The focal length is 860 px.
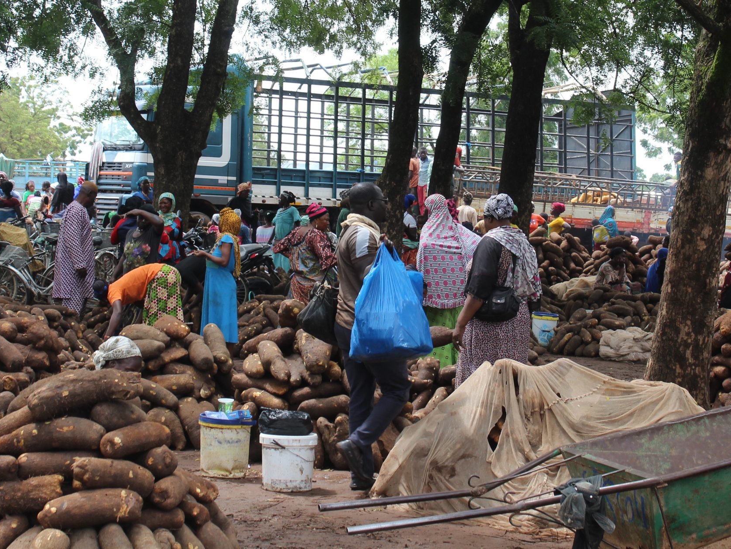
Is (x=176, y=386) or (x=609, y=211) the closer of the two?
(x=176, y=386)

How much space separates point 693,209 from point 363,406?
3.21 m

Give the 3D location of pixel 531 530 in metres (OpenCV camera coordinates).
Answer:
(0.96, 1.48, 5.04)

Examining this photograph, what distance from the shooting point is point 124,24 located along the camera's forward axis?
44.6 ft

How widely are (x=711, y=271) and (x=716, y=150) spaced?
0.95 metres

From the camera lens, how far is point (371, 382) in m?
5.68

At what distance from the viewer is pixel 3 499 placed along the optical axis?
3722mm

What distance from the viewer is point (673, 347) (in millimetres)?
7002

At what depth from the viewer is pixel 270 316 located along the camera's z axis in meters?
10.1

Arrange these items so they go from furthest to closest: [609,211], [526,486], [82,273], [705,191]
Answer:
[609,211]
[82,273]
[705,191]
[526,486]

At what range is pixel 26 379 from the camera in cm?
701

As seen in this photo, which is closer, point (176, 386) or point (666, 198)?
point (176, 386)

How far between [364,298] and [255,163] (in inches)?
519

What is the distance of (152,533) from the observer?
3.82 meters

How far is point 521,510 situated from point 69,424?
6.95 feet

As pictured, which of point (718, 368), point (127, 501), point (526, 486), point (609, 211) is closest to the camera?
point (127, 501)

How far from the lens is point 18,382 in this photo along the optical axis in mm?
6927

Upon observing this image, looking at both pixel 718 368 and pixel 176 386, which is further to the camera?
pixel 718 368

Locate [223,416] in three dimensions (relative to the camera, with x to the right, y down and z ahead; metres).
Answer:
(-1.01, 1.00, 6.07)

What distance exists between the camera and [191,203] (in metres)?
17.2

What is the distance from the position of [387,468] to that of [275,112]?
13.6 m

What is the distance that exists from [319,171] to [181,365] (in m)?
11.3

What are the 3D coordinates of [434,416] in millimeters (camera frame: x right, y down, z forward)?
(446, 920, 5622)
